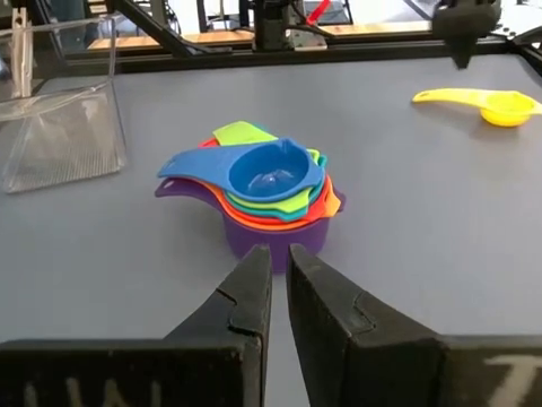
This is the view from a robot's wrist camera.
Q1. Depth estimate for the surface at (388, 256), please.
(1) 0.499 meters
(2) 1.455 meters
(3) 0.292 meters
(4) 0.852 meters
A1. 3

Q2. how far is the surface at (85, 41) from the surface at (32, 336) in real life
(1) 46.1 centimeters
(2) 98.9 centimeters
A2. 1

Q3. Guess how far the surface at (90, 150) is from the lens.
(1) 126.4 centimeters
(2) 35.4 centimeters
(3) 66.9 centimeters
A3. 2

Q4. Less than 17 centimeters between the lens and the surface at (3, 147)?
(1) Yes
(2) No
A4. 2

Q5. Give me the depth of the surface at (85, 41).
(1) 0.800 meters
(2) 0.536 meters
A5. 2

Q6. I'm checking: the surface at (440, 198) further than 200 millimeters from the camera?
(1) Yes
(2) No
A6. 1

